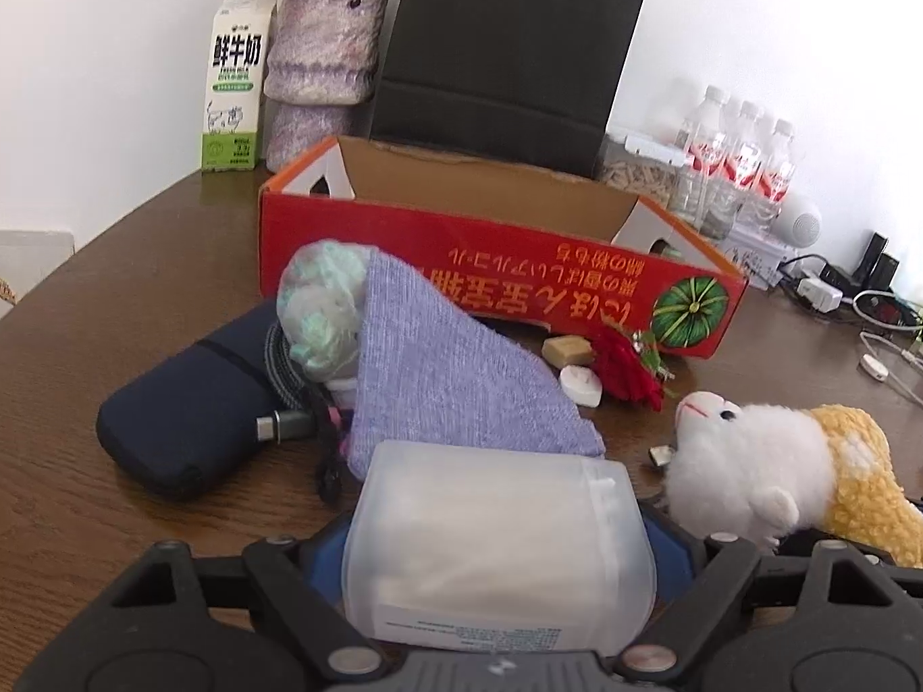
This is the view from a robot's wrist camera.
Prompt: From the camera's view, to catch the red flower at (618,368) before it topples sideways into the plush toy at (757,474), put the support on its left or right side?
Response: right

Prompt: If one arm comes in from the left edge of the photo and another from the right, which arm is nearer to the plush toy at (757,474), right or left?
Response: right

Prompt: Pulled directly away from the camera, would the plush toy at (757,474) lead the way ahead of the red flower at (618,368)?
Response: no

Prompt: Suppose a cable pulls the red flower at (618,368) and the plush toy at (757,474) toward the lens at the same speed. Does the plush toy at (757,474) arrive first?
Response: yes

